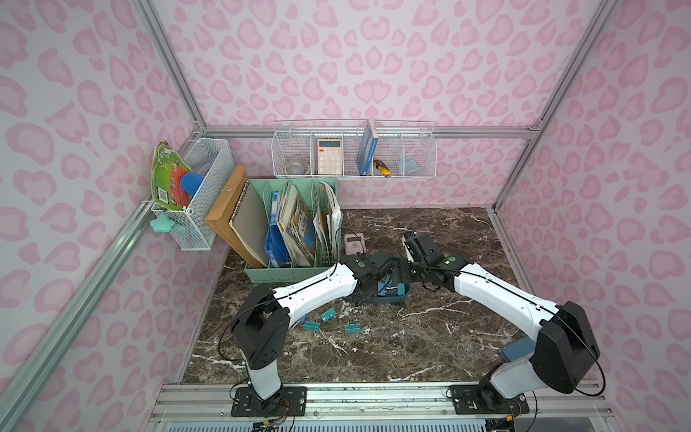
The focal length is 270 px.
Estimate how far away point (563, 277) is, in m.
0.907
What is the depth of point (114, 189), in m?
0.641
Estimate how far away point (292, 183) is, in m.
0.956
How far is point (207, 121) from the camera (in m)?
0.953
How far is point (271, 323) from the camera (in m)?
0.449
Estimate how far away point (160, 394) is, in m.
0.771
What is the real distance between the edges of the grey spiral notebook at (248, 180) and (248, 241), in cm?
22.4
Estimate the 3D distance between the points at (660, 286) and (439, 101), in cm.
76.2
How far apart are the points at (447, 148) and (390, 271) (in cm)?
60.7
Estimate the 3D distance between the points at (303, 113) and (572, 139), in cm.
88.4
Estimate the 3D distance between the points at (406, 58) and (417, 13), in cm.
10.9
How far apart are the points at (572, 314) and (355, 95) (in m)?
0.829
